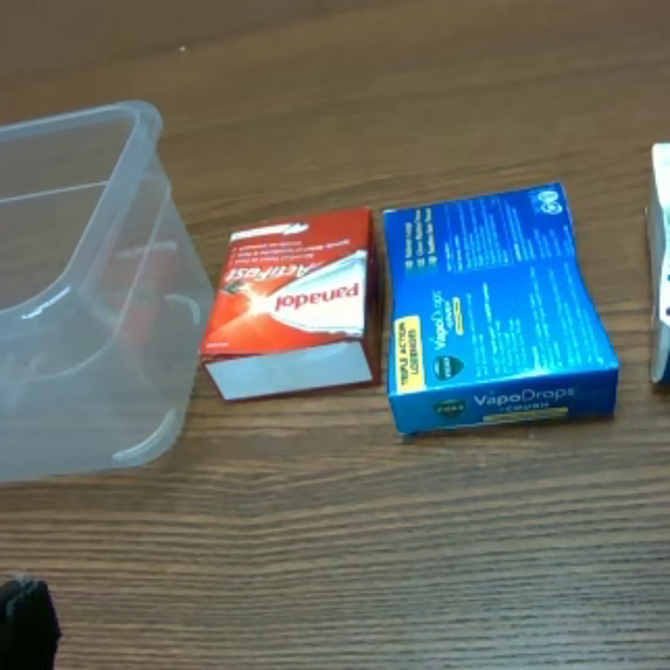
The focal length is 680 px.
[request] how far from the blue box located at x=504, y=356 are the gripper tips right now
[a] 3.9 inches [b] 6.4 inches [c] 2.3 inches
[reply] b
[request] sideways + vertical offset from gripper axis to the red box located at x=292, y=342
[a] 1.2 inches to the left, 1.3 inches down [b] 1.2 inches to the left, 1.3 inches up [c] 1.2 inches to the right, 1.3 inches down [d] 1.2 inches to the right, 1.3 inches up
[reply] a
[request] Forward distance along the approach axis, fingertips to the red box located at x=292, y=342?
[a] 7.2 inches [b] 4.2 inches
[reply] a
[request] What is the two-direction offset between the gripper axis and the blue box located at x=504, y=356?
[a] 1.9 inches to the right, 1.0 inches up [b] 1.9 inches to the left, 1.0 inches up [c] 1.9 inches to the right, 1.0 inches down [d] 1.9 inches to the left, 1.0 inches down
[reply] c
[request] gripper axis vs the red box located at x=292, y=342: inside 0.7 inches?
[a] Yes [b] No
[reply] b
